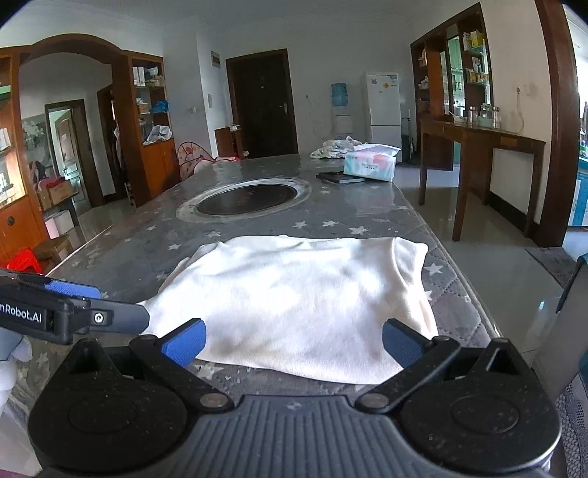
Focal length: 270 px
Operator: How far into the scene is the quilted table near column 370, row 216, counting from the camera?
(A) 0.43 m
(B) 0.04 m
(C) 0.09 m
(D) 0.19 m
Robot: A
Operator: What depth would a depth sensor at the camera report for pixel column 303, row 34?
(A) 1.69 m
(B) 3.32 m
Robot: B
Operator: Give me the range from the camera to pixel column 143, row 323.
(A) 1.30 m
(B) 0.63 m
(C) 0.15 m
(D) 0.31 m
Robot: C
